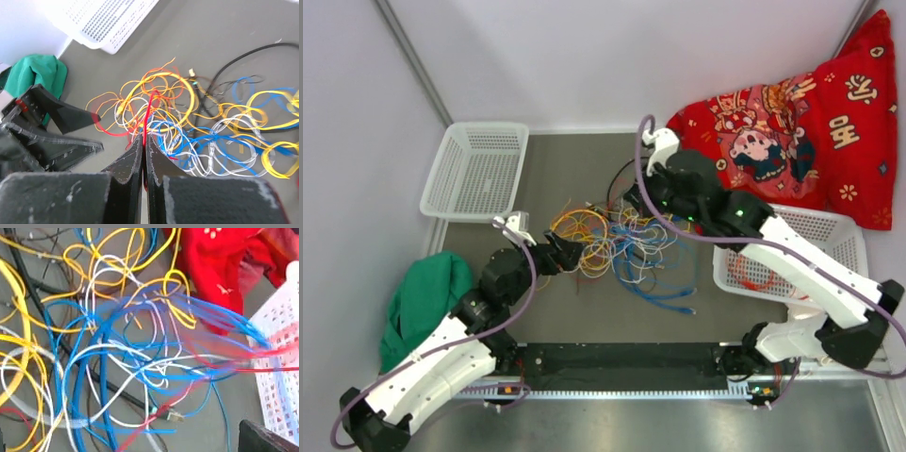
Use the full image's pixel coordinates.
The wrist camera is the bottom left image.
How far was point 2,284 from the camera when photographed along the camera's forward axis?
35.0cm

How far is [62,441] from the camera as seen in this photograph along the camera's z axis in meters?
0.331

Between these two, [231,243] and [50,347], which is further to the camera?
[231,243]

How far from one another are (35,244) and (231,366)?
0.955 ft

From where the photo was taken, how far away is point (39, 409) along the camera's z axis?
32.4 centimetres

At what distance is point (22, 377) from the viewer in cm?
31.3

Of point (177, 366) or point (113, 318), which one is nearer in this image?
point (113, 318)

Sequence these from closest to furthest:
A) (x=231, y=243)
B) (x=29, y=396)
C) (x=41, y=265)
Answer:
(x=29, y=396) < (x=41, y=265) < (x=231, y=243)

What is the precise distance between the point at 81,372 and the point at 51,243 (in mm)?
140

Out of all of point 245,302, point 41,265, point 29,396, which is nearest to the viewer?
point 29,396

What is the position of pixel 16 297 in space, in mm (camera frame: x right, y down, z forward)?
(-113, -36, 341)

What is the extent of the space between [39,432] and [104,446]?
0.065 m

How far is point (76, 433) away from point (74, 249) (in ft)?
0.637

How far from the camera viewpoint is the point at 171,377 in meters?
0.451

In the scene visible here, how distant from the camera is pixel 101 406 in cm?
36.5

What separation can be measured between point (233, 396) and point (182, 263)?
7.01 inches

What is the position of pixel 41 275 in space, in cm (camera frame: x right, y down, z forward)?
(-10.2, -6.1, 38.3)

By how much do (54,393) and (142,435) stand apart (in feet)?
0.338

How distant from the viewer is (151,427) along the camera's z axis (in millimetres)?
405

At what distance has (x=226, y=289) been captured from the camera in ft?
1.804

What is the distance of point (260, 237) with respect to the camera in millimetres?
656

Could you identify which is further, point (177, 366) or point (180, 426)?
point (177, 366)

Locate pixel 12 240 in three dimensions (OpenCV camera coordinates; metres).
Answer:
(-0.126, -0.091, 0.373)
